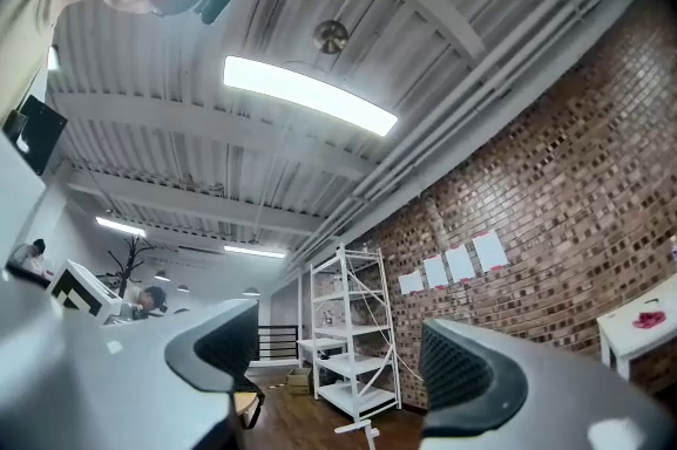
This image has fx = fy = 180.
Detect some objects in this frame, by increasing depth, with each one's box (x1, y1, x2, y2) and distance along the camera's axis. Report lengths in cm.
- ceiling light: [224, 56, 398, 136], 80.4 cm
- white paper sheet: [473, 230, 508, 272], 115.5 cm
- white paper sheet: [445, 244, 475, 284], 133.9 cm
- white paper sheet: [424, 254, 448, 288], 155.9 cm
- white metal shelf: [313, 325, 390, 338], 170.9 cm
- white metal shelf: [320, 353, 386, 379], 173.4 cm
- white paper sheet: [399, 270, 424, 295], 175.8 cm

